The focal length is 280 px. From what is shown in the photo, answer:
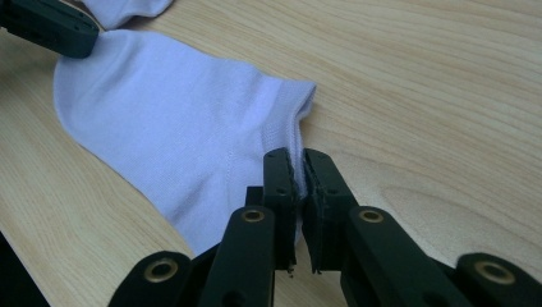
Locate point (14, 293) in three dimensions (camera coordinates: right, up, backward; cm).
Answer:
(-12.2, -6.7, -13.2)

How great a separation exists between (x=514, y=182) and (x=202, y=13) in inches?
7.57

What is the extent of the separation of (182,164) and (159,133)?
0.095 ft

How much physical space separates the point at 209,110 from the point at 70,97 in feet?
0.33

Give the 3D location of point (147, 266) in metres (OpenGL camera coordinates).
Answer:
(-0.024, -0.023, -0.055)

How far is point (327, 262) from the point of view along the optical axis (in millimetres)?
77

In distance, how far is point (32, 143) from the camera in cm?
16.7

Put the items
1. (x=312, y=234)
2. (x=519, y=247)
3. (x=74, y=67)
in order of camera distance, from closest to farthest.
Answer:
1. (x=312, y=234)
2. (x=519, y=247)
3. (x=74, y=67)

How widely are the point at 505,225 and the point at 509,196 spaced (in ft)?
0.04

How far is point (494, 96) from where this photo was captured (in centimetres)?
12.7

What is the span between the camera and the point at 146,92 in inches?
6.40

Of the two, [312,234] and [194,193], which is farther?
[194,193]

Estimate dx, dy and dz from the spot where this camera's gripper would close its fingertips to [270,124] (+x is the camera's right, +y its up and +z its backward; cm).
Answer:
(-0.9, 1.8, -0.4)

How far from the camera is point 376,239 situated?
0.201ft

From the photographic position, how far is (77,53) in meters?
0.17

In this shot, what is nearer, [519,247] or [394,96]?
[519,247]

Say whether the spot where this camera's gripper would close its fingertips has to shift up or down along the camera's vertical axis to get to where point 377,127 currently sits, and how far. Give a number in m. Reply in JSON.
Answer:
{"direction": "up", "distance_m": 0.019}

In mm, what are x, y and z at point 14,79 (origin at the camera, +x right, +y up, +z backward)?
(-178, 51, -192)

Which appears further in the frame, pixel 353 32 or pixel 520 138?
pixel 353 32

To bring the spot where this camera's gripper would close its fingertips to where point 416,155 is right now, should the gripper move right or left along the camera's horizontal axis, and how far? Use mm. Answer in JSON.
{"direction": "right", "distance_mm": 56}

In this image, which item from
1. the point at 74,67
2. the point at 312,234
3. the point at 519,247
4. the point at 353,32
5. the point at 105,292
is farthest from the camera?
the point at 74,67

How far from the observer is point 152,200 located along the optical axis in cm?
13.0

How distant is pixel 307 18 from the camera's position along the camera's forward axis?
166 millimetres

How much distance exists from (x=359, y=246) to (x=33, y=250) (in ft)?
0.53

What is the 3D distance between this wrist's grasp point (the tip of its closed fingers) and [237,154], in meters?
0.02

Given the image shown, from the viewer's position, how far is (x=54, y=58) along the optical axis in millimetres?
194

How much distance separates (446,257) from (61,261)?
0.17 metres
